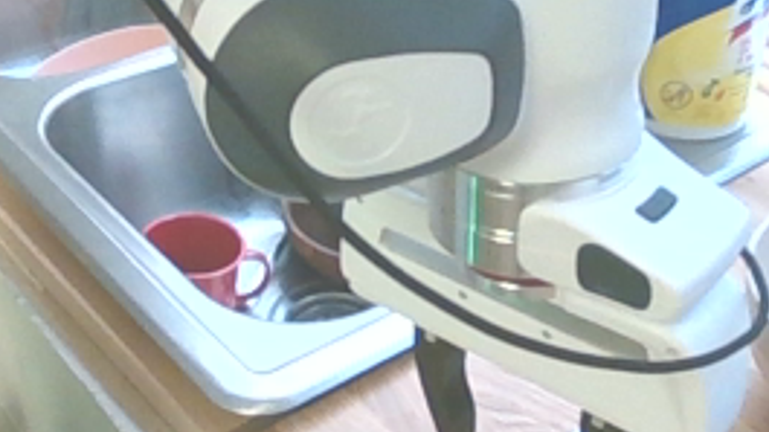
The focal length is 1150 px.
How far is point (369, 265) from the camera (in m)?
0.556
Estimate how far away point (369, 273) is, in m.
0.560
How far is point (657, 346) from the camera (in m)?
0.450
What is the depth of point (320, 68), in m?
0.359
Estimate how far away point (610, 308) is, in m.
0.445
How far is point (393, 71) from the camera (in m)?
0.367
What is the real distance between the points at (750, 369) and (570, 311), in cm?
7.5
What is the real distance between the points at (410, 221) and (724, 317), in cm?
14.3
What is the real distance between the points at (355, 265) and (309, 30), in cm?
22.2
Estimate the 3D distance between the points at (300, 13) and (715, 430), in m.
0.241
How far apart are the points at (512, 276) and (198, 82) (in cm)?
16.3
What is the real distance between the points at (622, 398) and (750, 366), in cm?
5.2
